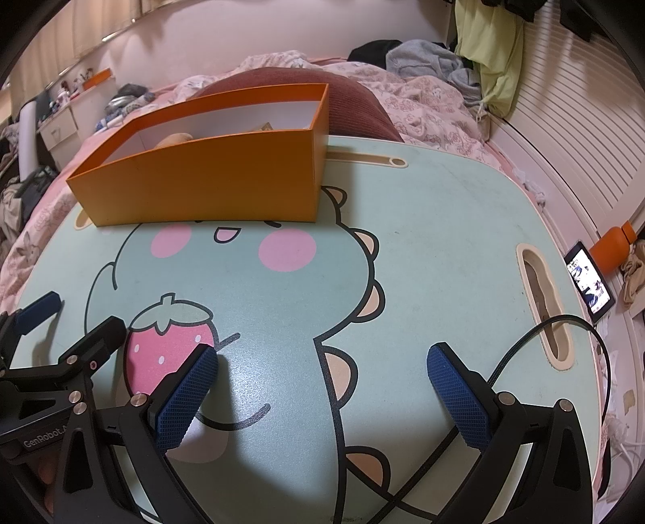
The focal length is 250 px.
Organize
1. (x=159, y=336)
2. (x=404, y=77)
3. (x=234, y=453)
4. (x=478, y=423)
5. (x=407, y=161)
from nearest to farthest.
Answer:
(x=478, y=423)
(x=234, y=453)
(x=159, y=336)
(x=407, y=161)
(x=404, y=77)

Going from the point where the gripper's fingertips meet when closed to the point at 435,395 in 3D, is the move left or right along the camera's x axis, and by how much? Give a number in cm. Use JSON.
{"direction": "right", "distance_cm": 5.2}

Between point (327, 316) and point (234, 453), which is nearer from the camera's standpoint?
point (234, 453)

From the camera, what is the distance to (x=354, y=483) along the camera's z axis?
0.253 feet

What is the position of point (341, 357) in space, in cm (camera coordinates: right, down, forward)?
(0.9, 3.9, 11.2)

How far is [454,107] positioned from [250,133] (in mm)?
790

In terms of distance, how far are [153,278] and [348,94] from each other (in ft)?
0.90

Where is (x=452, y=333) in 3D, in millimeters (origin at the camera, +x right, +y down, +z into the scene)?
(70, 31, 117)

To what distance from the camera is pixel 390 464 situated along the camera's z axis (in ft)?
0.27

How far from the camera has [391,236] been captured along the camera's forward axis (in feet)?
0.51

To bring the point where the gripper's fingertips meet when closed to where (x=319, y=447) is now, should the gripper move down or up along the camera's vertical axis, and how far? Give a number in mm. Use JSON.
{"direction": "down", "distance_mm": 37}

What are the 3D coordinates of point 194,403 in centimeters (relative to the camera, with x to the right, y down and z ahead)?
(-5.1, 5.1, 8.1)

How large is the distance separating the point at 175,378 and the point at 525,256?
23.7cm

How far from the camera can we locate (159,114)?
191 millimetres

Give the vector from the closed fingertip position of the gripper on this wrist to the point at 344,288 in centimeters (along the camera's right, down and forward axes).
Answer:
(1.1, -2.9, 0.5)

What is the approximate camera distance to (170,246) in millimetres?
154

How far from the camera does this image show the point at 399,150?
0.23 m

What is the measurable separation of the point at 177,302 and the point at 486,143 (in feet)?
3.12

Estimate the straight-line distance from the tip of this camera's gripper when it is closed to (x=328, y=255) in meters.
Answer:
0.05

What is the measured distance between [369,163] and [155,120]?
0.808 feet

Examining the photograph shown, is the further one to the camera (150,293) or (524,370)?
(150,293)

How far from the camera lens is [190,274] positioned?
0.459ft

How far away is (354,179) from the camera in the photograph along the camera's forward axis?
194mm

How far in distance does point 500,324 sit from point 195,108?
1.059 ft

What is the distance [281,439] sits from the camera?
0.09 meters

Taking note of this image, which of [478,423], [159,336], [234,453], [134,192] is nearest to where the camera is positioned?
[478,423]
